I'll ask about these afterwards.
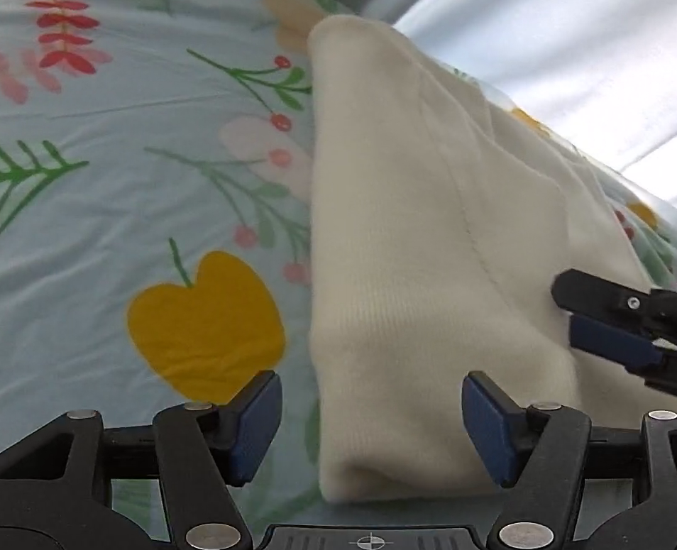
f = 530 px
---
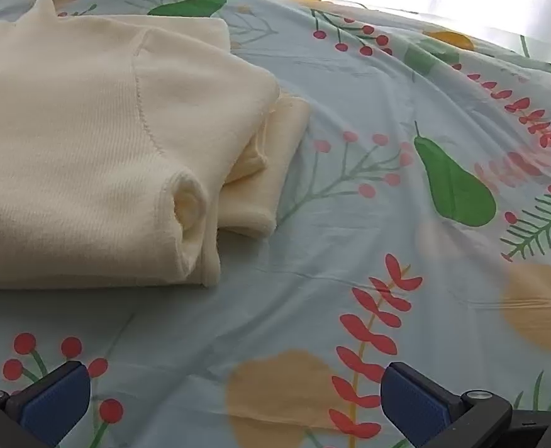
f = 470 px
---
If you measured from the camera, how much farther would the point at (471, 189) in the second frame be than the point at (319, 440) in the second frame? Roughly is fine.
about 5 inches
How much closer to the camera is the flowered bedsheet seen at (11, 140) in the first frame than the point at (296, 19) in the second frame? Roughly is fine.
9 inches
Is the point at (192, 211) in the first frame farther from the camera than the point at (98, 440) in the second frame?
yes
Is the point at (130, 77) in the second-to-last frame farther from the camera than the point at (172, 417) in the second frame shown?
yes
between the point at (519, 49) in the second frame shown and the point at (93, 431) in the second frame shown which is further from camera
the point at (519, 49) in the second frame shown
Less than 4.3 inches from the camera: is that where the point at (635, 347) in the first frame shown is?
no
